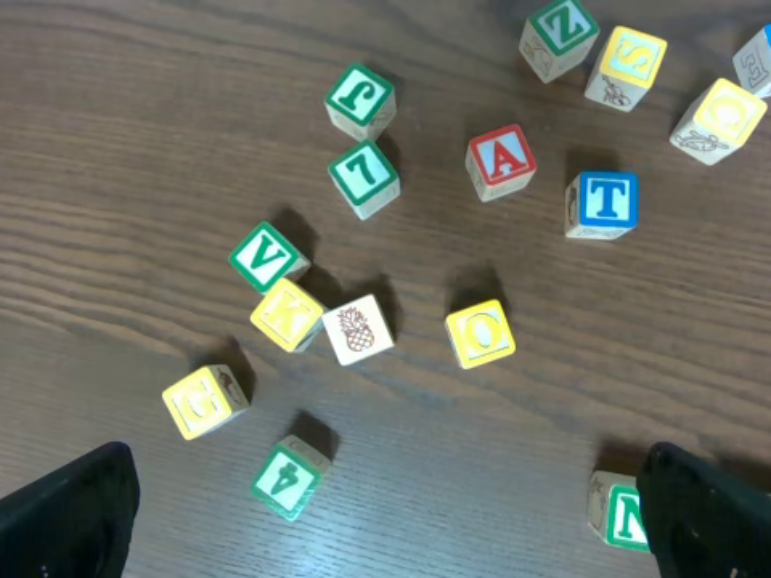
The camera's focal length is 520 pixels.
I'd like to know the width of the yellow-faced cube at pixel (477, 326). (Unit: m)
0.031 metres
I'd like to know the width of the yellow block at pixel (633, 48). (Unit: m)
0.030 metres
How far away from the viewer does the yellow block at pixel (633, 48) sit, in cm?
28.6 centimetres
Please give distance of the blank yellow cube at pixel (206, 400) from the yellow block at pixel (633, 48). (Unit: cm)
30.3 centimetres
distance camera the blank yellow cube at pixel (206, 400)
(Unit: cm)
28.0 centimetres
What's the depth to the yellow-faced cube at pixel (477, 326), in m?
0.275 metres
